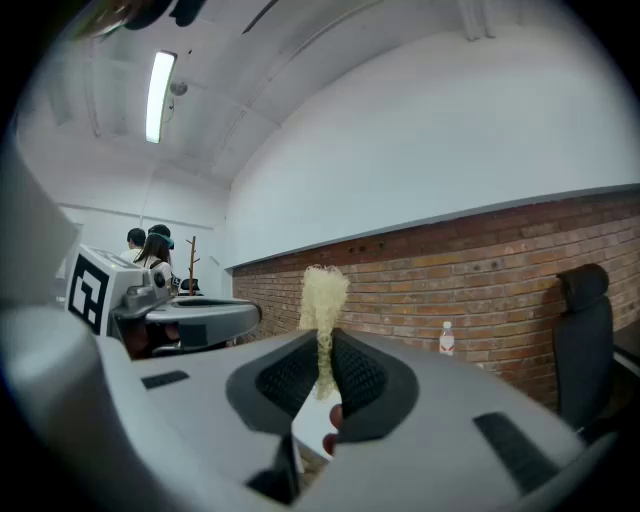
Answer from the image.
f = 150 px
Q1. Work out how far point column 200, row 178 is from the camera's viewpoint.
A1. 210 cm or so.

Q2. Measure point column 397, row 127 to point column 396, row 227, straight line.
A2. Straight line: 56 cm.

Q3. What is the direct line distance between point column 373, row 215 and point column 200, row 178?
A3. Approximately 313 cm.

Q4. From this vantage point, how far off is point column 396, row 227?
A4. About 66 cm.

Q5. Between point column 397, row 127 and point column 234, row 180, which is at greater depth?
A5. Point column 234, row 180.

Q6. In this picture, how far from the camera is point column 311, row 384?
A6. It's 9 cm away.

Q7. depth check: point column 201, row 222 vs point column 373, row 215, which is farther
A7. Point column 201, row 222 is more distant.

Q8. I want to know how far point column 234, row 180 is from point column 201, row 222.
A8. ~94 cm

